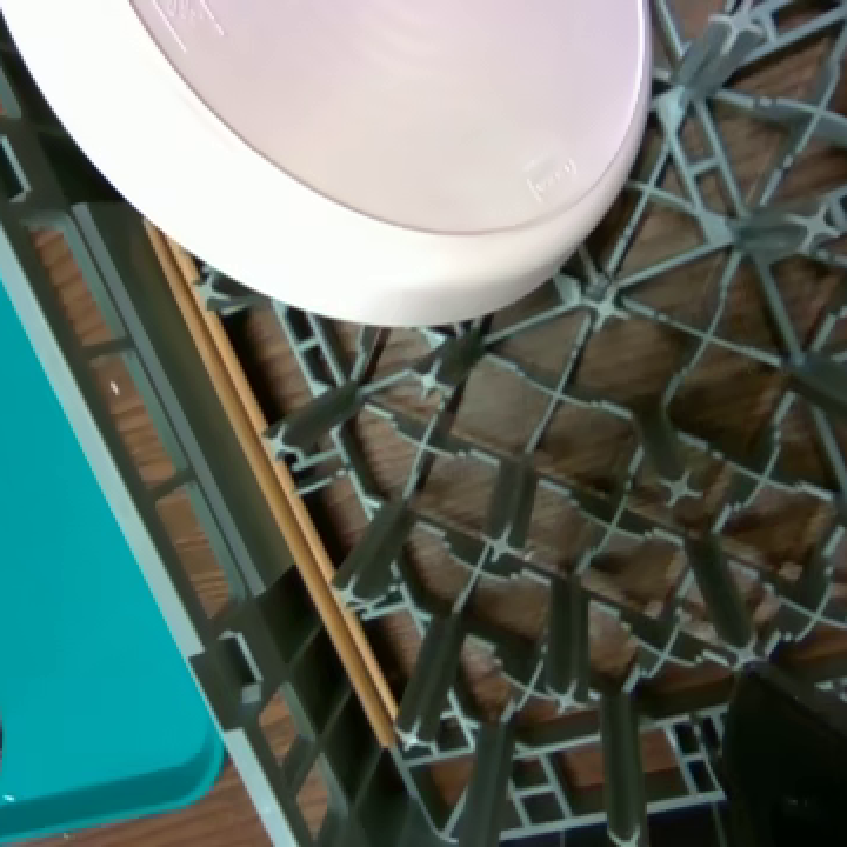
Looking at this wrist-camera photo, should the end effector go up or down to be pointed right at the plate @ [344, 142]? up
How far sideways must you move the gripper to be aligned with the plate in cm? left by 0.4
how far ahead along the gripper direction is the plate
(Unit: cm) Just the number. 10.3
